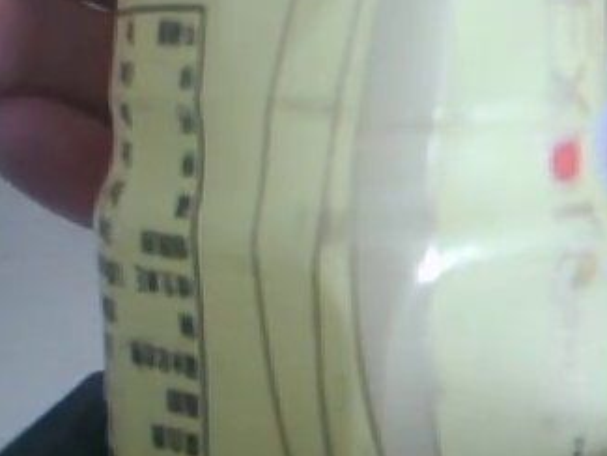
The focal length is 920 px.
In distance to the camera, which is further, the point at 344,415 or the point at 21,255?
the point at 21,255

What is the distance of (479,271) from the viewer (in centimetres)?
8.0

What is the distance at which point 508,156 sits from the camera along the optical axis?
8.2 cm

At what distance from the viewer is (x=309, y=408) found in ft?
0.268

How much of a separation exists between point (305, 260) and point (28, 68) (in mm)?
60

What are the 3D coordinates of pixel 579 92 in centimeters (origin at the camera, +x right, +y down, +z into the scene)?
(2.6, -1.3, 8.5)

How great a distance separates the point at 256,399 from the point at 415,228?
21 mm

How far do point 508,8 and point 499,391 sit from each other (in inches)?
1.36

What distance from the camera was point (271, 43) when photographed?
0.080 metres

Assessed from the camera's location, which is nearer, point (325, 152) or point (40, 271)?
point (325, 152)

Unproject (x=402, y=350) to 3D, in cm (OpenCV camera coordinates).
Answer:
(0.9, 1.0, 7.9)

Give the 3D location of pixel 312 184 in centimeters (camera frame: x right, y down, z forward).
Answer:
(0.1, -0.4, 7.9)

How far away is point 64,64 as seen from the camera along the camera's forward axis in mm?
123

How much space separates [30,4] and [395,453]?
75mm

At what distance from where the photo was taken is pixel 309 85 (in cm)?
7.9

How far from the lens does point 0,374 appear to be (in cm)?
25.4

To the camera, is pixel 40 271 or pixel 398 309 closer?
pixel 398 309

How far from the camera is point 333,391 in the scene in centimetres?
8.0

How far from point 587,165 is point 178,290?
4.1 centimetres

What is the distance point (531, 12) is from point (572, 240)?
2.2 centimetres

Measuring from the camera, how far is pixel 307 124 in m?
0.079
